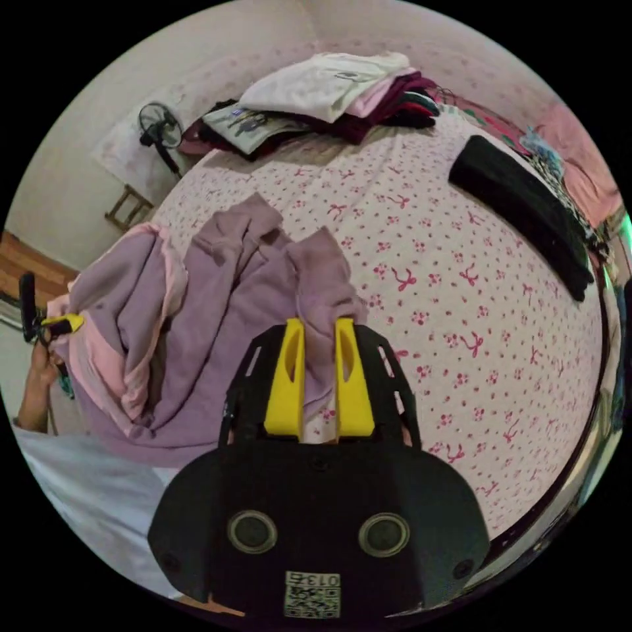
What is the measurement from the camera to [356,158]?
24.0 cm

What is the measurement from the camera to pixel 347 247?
20.3 cm

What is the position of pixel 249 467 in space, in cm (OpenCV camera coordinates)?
(-2.0, 4.3, 4.2)

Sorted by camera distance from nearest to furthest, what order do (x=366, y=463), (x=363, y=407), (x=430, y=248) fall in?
1. (x=366, y=463)
2. (x=363, y=407)
3. (x=430, y=248)

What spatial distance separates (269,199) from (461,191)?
307 mm

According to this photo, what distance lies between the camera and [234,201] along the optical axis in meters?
0.268

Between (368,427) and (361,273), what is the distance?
0.162m

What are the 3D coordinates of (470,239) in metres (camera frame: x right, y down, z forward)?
(0.199, -0.108, 0.175)

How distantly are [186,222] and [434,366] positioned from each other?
0.478m

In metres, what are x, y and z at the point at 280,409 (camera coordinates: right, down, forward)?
(-0.014, 0.033, 0.065)

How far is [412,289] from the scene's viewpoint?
0.178 metres

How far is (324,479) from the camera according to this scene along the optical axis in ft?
0.133

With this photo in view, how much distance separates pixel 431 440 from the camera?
13.9cm

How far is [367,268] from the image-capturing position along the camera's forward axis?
19.1cm

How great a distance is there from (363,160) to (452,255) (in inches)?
8.69

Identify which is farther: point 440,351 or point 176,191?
point 176,191

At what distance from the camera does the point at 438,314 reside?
6.58 inches

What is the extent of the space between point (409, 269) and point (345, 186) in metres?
0.159

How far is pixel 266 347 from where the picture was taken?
3.65 inches

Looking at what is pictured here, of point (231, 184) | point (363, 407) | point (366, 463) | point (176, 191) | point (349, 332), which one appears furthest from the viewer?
point (176, 191)

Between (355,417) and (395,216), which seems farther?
(395,216)

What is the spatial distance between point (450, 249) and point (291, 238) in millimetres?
199
